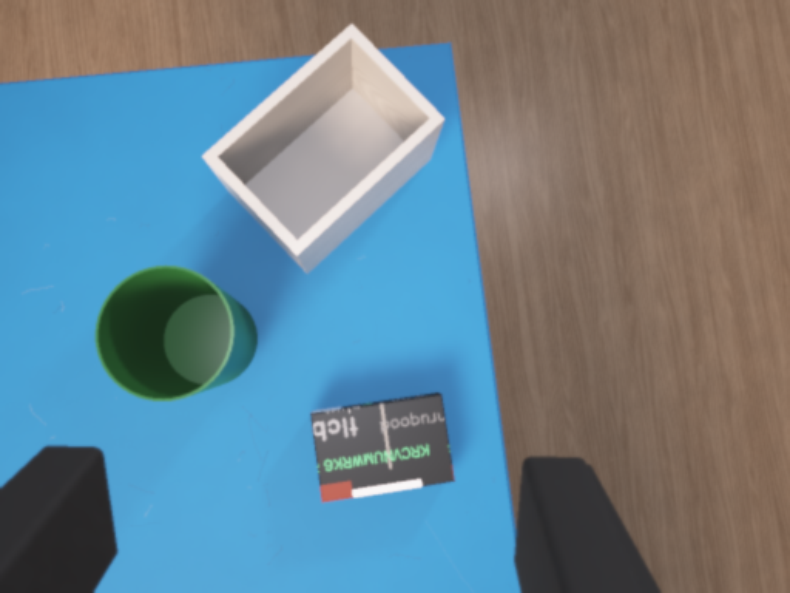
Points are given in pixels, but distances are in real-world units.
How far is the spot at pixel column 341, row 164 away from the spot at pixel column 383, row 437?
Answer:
Roughly 15.8 centimetres
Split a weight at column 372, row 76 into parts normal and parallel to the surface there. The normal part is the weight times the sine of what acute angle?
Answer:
Roughly 0 deg
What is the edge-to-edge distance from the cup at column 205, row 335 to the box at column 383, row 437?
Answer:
Roughly 4.4 centimetres
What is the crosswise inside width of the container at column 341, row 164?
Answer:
Roughly 5.6 centimetres
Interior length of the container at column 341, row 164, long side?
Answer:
Roughly 8.9 centimetres
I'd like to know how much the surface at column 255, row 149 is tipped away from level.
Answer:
Roughly 90 deg
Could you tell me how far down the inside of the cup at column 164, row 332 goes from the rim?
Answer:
Roughly 8.7 centimetres
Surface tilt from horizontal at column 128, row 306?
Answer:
Roughly 88 deg
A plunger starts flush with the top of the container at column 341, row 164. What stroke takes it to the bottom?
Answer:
Roughly 6.2 centimetres
